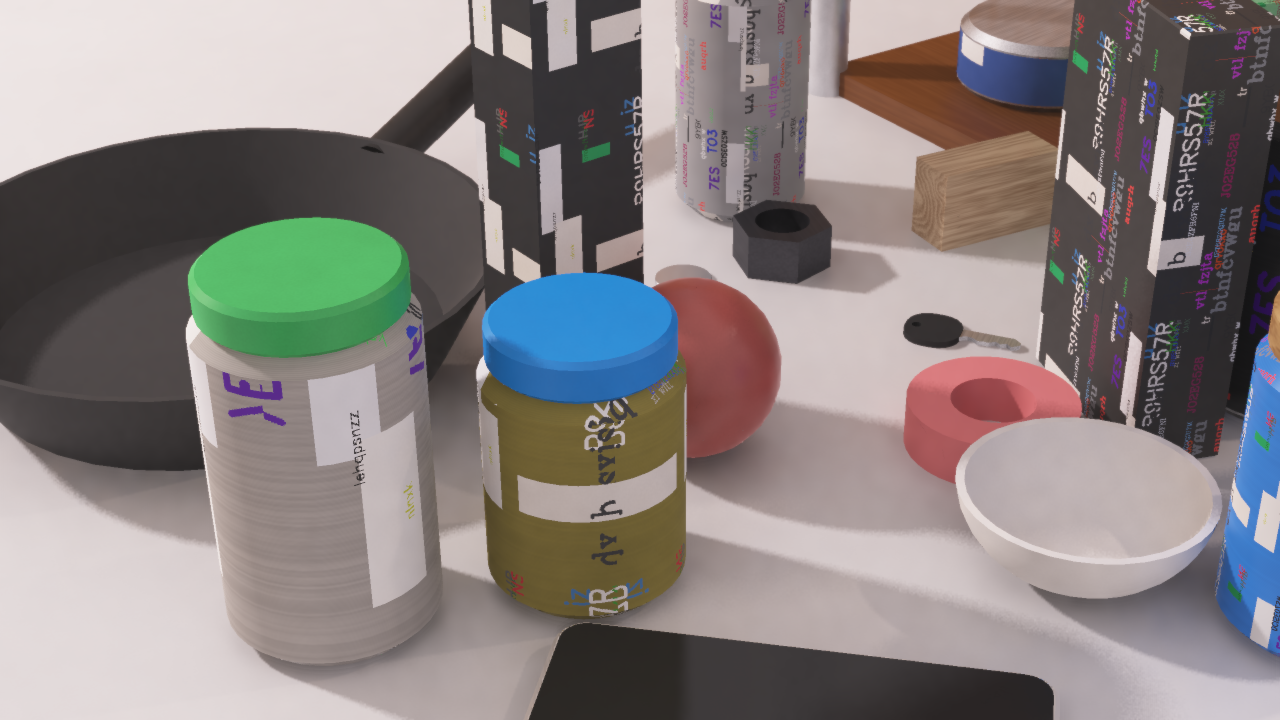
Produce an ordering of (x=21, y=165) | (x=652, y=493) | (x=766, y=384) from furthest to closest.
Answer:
1. (x=21, y=165)
2. (x=766, y=384)
3. (x=652, y=493)

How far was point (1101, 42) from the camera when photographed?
69.0 centimetres

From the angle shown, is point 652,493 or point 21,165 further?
point 21,165

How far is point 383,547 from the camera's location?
0.598 metres

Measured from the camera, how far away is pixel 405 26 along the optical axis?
3.673ft

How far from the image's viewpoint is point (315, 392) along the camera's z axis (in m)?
0.562

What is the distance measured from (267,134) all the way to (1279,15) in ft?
1.481

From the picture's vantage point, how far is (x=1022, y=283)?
84.0cm

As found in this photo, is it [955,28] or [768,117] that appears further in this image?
[955,28]

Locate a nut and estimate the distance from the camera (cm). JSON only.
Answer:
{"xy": [782, 241], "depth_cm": 83.2}

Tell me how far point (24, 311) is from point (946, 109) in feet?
1.499

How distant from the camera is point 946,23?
3.659 feet

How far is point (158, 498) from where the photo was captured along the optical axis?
70.3 cm

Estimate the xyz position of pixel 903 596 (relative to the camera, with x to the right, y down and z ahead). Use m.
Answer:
(0.089, 0.080, 0.648)

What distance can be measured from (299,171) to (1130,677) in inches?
17.71

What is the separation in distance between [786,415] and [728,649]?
156 mm

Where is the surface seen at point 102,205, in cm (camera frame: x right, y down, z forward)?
(-24.0, -6.9, 86.0)

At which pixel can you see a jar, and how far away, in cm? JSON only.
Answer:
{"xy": [316, 438], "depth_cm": 56.9}

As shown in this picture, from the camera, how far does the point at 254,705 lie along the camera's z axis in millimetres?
603
